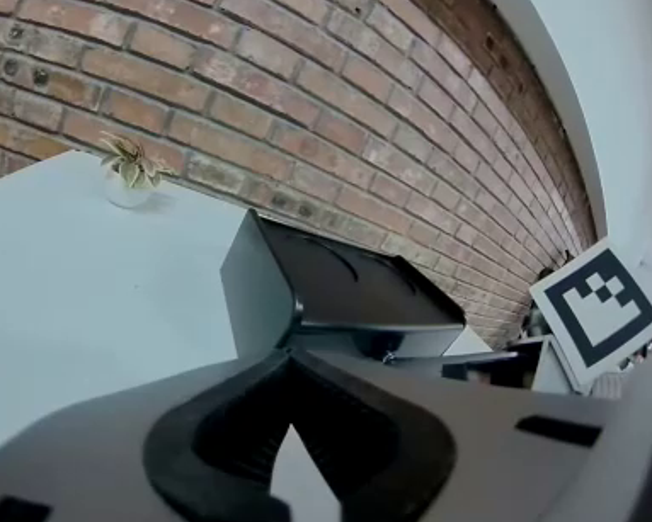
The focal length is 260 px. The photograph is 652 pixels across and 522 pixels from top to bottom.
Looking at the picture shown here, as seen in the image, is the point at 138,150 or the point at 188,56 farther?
the point at 188,56

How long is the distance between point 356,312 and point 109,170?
29.5 cm

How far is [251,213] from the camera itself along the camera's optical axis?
0.737 ft

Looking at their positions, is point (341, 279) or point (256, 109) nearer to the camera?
point (341, 279)

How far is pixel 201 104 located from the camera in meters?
0.335

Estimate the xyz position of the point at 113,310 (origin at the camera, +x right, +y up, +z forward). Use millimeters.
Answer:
(-152, -43, 150)

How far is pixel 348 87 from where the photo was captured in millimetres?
410

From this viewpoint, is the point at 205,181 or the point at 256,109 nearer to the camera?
the point at 256,109

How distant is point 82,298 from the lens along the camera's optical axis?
139 millimetres

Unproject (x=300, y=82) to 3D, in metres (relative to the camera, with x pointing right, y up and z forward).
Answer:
(-0.036, 0.308, 0.375)

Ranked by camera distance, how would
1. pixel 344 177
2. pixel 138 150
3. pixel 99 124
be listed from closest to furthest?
pixel 138 150 → pixel 99 124 → pixel 344 177

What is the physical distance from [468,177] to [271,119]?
54.8cm

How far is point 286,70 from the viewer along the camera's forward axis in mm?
356

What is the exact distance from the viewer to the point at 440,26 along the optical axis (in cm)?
39.8

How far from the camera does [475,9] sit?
39.6cm

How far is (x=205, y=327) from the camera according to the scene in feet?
0.628

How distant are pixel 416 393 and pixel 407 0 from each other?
0.623 meters

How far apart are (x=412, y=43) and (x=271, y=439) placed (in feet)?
2.050

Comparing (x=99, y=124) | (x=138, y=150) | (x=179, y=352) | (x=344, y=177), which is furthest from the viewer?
(x=344, y=177)

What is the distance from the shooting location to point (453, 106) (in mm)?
514

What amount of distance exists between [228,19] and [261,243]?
1.271ft

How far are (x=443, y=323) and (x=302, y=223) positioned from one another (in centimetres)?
34.8

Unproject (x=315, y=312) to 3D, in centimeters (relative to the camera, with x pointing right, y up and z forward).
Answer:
(-0.6, -3.3, 16.7)
